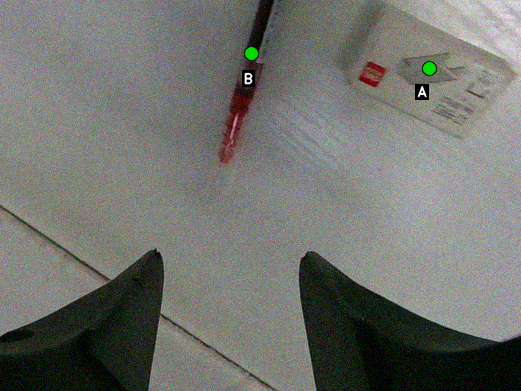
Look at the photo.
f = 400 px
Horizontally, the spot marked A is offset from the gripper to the right.
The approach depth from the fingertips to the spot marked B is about 8cm.
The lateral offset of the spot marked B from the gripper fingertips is 1cm right.
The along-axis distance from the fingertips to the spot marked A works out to 5cm.
